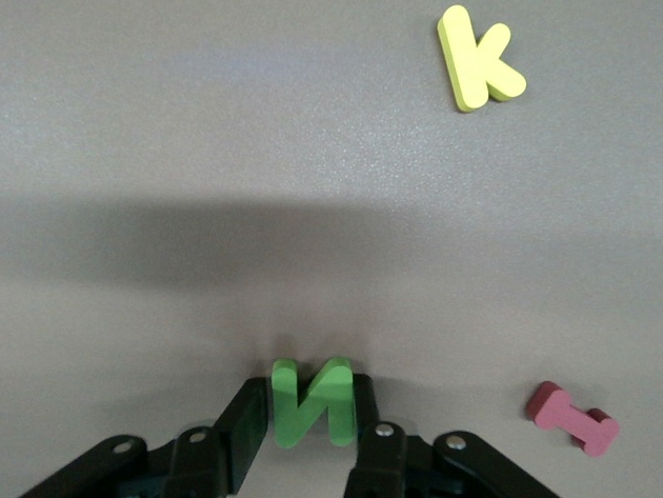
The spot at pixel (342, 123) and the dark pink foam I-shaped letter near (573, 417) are 13.8 cm apart.
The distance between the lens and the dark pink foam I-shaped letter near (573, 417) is 15.0 cm.
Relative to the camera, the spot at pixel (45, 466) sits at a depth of 15.4 cm.
